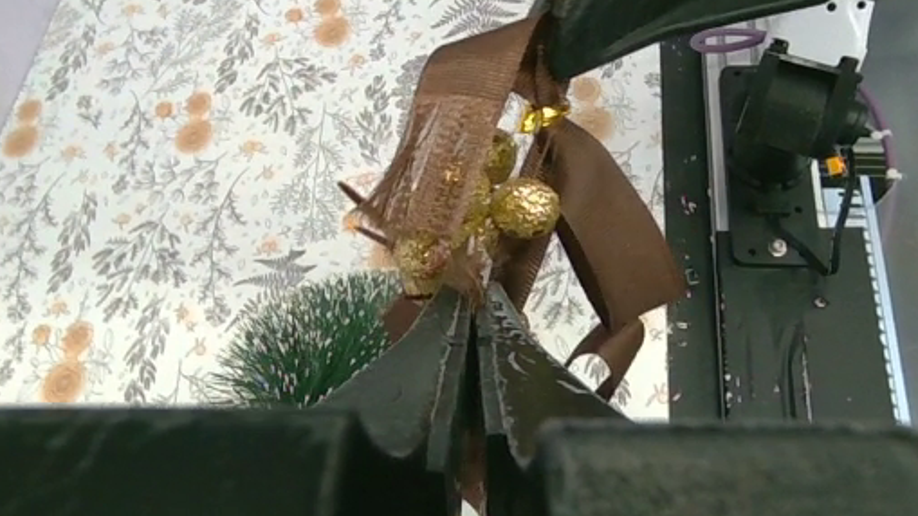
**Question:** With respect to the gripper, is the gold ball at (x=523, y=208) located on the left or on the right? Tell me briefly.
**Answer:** Right!

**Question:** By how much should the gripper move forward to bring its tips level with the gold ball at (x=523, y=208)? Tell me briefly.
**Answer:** 6mm or so.

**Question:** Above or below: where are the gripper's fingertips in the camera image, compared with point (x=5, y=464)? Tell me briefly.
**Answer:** The gripper's fingertips appear above point (x=5, y=464) in the camera image.

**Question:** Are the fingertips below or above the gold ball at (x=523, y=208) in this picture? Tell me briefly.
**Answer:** The fingertips appear below the gold ball at (x=523, y=208) in the picture.

